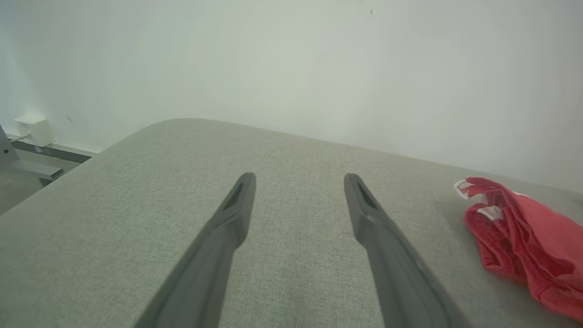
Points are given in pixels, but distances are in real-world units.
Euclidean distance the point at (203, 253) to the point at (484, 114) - 0.73 m.
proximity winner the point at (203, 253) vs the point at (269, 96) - The point at (203, 253).
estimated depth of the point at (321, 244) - 0.22 m.
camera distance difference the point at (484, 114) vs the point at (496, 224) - 0.33 m.
